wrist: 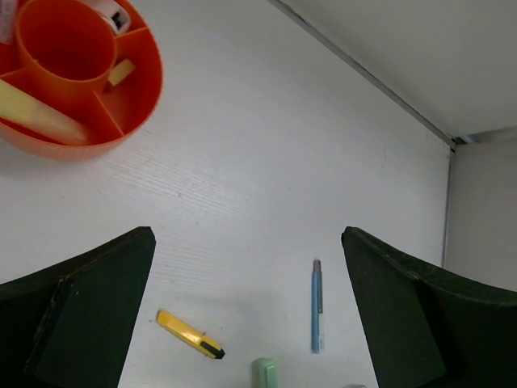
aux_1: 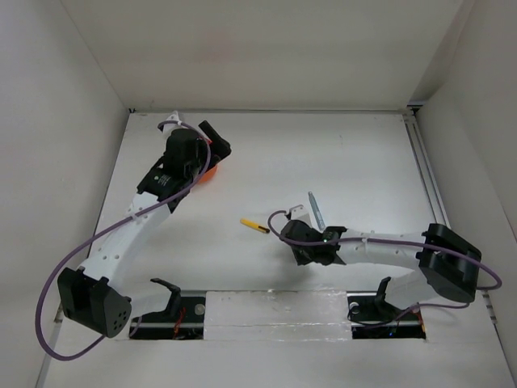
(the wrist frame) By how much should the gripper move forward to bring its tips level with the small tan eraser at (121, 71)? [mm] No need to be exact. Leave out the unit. 204
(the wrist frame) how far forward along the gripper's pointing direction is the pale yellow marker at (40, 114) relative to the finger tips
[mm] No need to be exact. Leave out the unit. 116
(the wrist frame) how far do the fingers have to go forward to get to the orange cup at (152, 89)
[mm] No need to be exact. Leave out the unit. 186
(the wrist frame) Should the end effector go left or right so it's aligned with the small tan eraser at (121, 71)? left
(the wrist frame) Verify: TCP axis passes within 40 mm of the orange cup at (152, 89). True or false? False
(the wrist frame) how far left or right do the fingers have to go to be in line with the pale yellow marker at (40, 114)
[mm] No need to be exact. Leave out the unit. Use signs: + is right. -159
